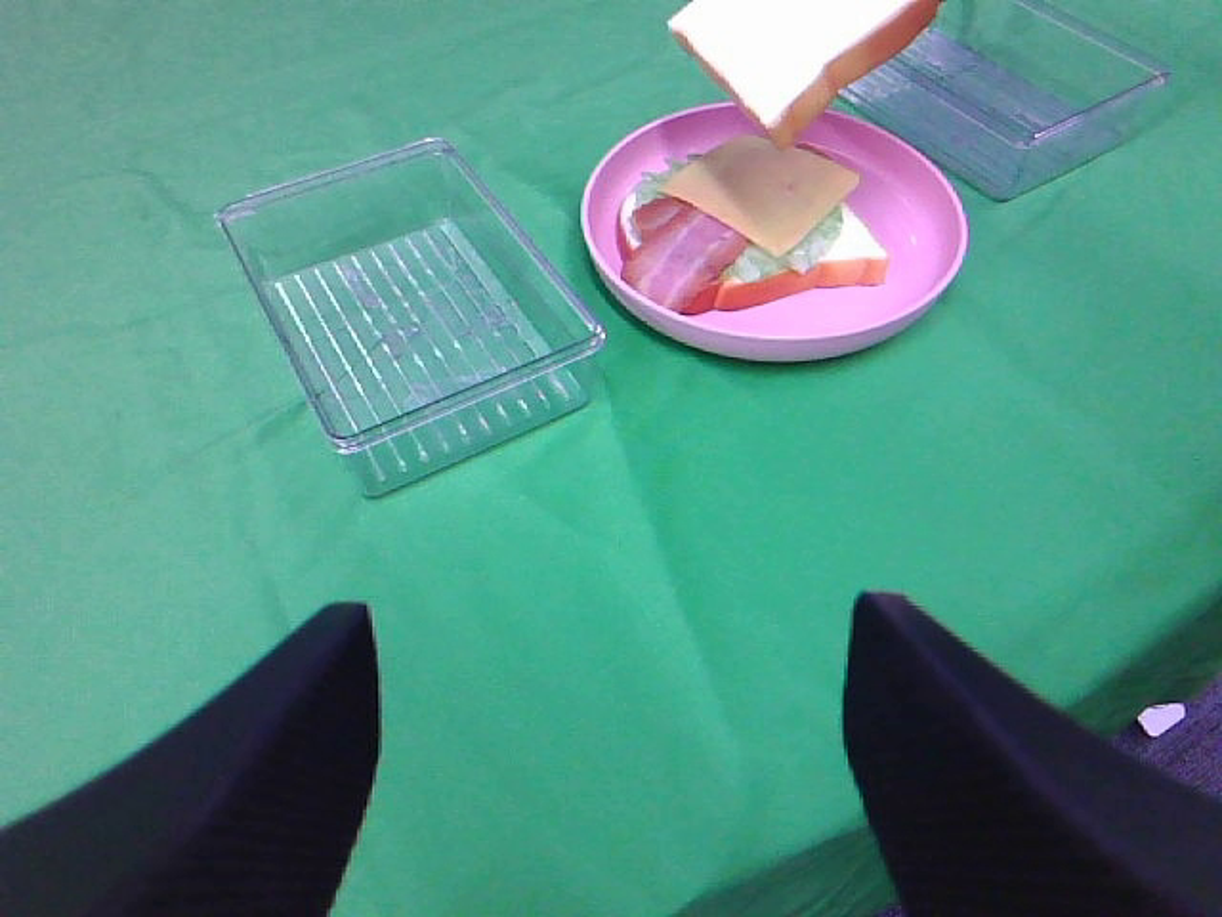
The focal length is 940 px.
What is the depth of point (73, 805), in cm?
7.4
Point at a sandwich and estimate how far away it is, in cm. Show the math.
Pixel: (749, 224)
Opposite edges: (621, 244), (846, 203)
Span in pixels = sqrt((846 - 621)**2 + (244 - 203)**2) = 229 px
Actual span ~ 13.0 cm
Distance from the camera = focal length * actual span / span in pixels = 940 * 13.0 / 229 = 53.4 cm
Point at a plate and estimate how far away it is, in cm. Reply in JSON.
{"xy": [905, 199], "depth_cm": 55.2}
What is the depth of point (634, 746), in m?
0.361
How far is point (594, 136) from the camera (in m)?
0.624
